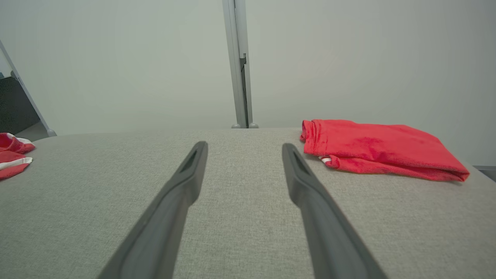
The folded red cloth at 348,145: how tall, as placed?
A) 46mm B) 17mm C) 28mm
C
